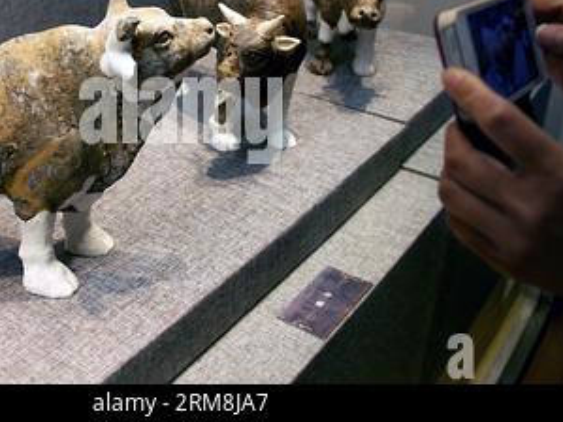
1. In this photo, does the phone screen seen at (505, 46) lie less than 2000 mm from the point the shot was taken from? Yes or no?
yes
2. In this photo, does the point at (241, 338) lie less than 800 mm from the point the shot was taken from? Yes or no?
no
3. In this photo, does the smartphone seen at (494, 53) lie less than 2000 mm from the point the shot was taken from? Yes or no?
yes
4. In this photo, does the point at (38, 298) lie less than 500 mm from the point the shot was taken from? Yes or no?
no
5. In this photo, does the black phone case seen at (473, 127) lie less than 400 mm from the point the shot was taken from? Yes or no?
no
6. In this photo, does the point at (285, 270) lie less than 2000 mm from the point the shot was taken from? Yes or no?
yes
